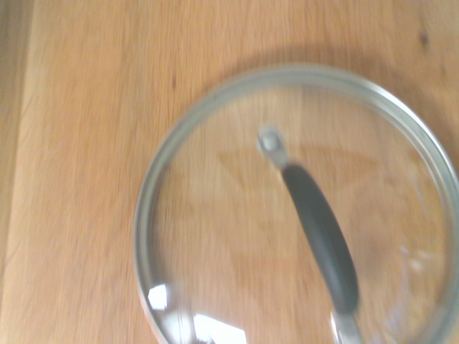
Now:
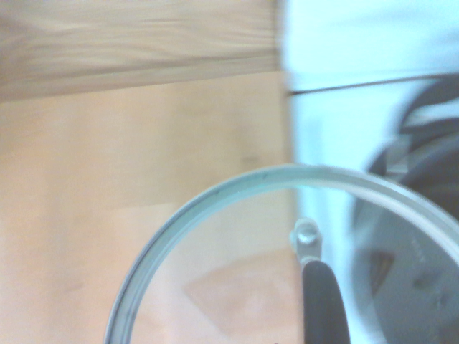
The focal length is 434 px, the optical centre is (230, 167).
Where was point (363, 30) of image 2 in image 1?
out of view
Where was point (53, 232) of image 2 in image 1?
[96, 106]
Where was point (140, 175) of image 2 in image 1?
[237, 41]
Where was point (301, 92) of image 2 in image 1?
out of view
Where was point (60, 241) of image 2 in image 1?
[106, 120]
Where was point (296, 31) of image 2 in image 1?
out of view
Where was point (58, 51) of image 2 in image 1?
out of view
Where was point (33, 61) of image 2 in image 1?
out of view
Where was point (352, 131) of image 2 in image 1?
out of view
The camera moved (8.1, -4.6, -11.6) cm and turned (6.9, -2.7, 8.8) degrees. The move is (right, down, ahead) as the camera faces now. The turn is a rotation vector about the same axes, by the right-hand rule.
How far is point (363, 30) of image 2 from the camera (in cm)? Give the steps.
Same point in image 1: out of view, so can't triangulate
Estimated depth: about 37.7 cm
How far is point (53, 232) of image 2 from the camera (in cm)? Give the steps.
Same point in image 1: (96, 106)
Lens distortion: small
Corrected for the turn = (96, 106) rotated by (-6.9, 2.7, -8.8) degrees = (115, 178)
Parallax in x = 115 - 53 = 62 px
Pixels from centre = 115 - 230 = -115 px
Depth = (focal length * move right - pixels from centre * move ahead) / parallax = (434 * 8.1 - (-115) * (-11.6)) / 62 = (3515.4 - 1334) / 62 = 2181.4 / 62 = 35.2 cm
